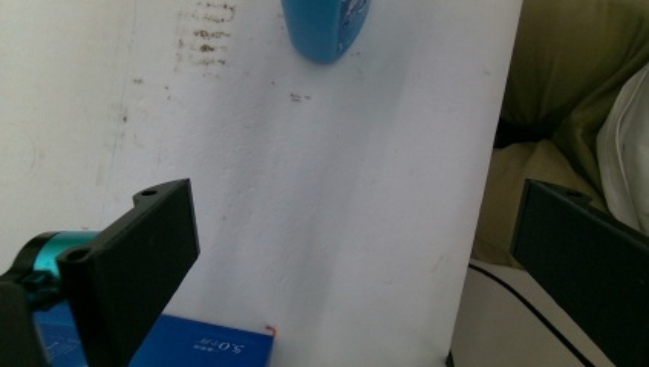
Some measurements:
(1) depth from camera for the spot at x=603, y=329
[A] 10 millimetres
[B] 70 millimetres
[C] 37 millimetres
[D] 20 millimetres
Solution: B
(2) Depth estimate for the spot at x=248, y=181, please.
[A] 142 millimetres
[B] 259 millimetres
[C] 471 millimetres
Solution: B
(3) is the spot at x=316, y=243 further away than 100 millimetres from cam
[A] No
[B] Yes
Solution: B
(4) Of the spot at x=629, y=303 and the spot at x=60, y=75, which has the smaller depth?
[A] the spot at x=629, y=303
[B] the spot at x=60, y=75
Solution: A
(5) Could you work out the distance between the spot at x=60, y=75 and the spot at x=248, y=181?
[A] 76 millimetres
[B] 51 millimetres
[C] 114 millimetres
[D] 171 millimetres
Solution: D
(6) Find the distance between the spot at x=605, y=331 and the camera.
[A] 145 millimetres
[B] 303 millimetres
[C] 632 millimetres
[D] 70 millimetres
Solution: D
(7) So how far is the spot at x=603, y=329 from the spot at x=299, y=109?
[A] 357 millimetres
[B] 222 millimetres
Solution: B
